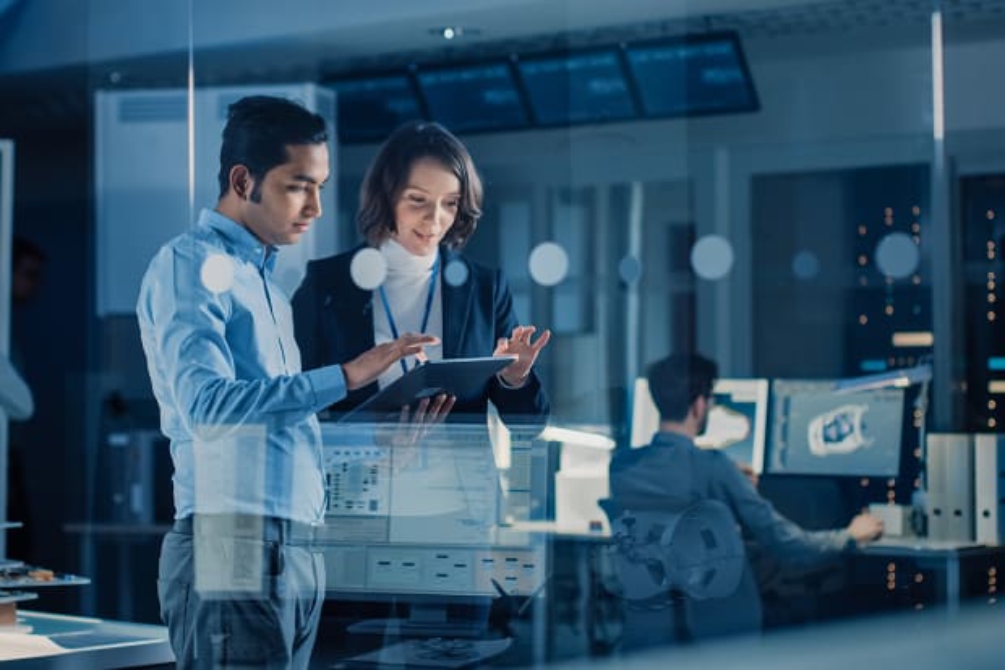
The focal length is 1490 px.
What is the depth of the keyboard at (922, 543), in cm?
474.2
